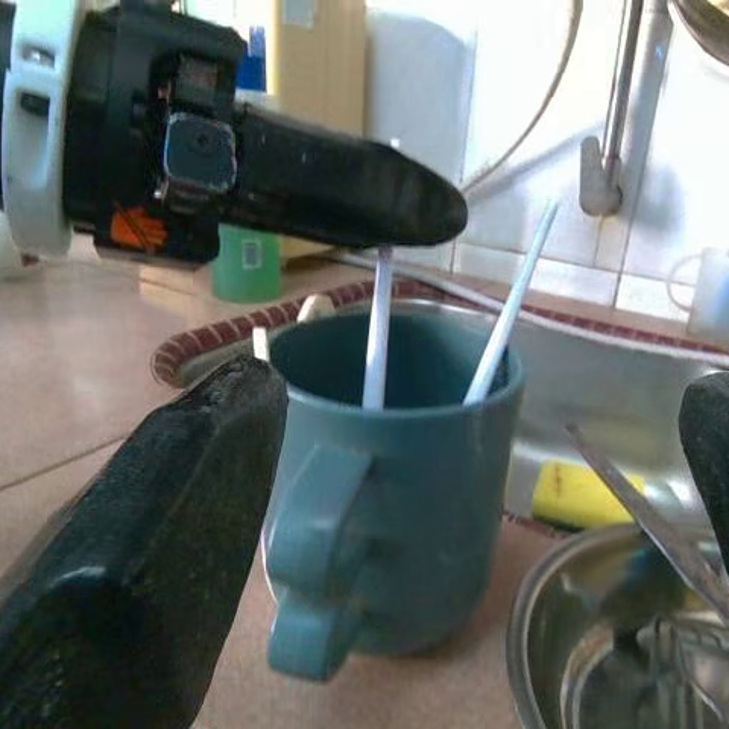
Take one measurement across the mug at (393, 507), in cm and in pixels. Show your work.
Real span: about 11.1 cm
Edges: (391, 655), (397, 308)
Span in pixels = sqrt((397 - 391)^2 + (655 - 308)^2) = 347 px
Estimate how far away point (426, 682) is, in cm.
19.0
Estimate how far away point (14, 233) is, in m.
0.14
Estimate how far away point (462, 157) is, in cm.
67.6
